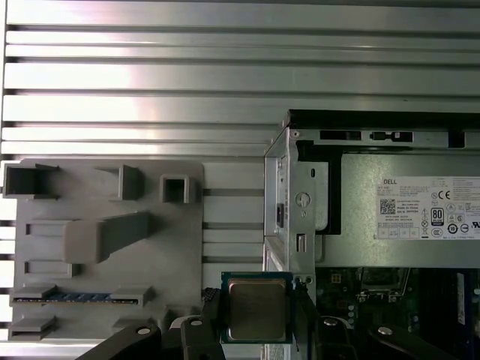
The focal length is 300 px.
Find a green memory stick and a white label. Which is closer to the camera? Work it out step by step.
Green memory stick: pixel (76, 298), depth ≈ 32.5 cm
White label: pixel (409, 211), depth ≈ 19.8 cm
Depths: 19.8 < 32.5
Closer to the camera: white label
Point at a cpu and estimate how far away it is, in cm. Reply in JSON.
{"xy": [256, 307], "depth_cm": 14.8}
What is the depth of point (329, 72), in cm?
36.3
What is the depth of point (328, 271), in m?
0.335
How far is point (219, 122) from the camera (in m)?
0.359
